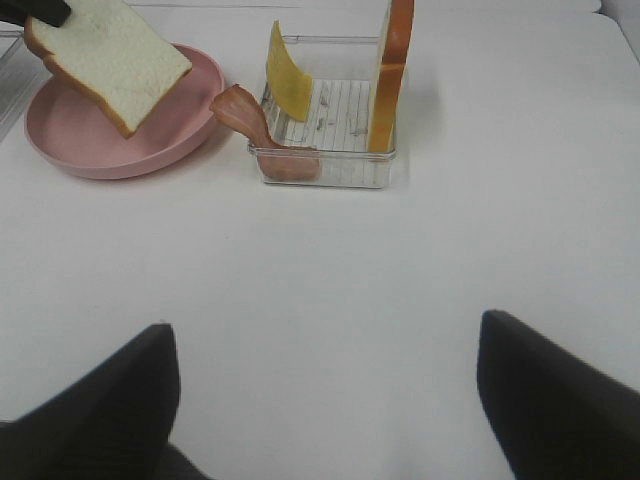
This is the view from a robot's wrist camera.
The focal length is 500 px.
In the gripper's frame, the bread near (398, 20) sits relative to its pointing line, up or down, at 7.9 centimeters up.
The remaining forward travel before the fingers are even with the bread near (398, 20) is 32.9 centimeters.
In the photo, the bread near (398, 20) is found to the right of the gripper.
